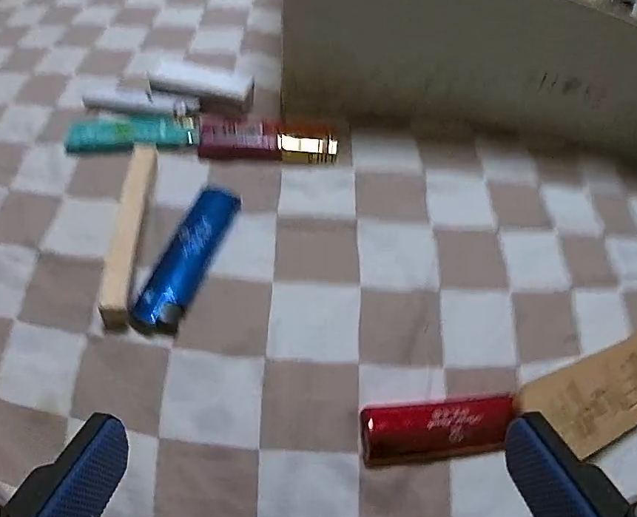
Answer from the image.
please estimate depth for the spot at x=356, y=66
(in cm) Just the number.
25.5

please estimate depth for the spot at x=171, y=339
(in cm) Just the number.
18.7

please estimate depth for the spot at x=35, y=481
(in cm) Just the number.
7.3

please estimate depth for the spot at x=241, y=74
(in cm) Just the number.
27.8

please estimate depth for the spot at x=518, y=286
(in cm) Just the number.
21.1

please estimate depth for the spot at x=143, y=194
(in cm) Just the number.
21.3

